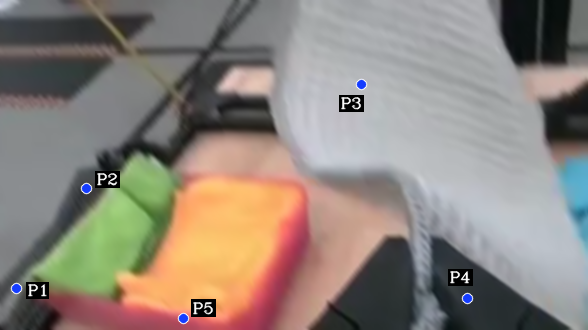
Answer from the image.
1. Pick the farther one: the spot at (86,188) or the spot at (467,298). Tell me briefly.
The spot at (86,188), I'd say.
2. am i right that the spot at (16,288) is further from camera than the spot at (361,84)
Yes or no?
Yes.
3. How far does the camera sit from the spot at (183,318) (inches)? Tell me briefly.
20.4 in from the camera.
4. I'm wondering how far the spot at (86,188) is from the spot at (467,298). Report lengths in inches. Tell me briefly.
Around 52.1 in, point to point.
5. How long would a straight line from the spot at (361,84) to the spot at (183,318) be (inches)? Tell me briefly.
It's about 16.8 in.
